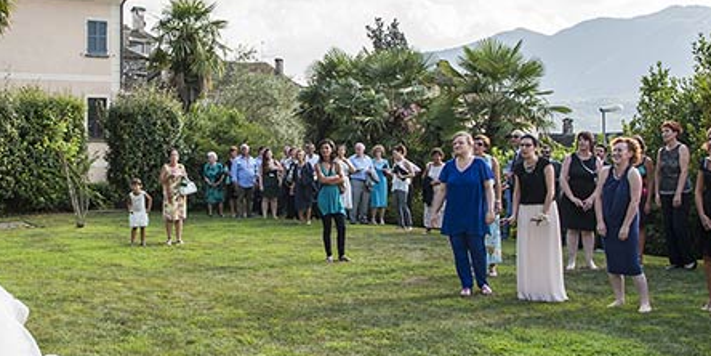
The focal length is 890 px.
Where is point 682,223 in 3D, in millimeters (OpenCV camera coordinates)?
(4950, 674, 14300)

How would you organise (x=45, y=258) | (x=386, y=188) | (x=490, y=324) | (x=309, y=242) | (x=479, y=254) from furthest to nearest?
(x=386, y=188), (x=309, y=242), (x=45, y=258), (x=479, y=254), (x=490, y=324)

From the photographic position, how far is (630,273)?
10.6 m

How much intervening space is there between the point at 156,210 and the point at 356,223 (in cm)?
727

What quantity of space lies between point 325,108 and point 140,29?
47.2 meters

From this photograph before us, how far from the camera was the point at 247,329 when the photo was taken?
358 inches

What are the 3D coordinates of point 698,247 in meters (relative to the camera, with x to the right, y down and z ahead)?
(3.86, 0.77, 10.68)

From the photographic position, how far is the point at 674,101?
17.4 metres

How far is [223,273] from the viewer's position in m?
13.2

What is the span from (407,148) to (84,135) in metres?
9.68

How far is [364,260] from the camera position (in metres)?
14.9

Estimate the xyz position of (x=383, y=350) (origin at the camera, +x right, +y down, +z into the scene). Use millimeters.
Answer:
(242, 1571, 8315)

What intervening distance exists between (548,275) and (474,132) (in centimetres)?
1381

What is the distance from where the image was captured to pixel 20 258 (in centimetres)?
1458

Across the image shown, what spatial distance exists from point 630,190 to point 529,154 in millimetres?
1361

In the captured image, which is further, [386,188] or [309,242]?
[386,188]

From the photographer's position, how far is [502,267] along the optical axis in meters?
14.5

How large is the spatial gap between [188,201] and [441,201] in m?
17.1

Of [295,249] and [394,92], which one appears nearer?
[295,249]

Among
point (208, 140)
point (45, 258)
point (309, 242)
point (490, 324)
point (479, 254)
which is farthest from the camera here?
point (208, 140)

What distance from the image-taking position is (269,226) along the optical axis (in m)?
21.6

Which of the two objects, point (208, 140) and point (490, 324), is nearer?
point (490, 324)

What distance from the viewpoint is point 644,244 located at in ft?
54.5
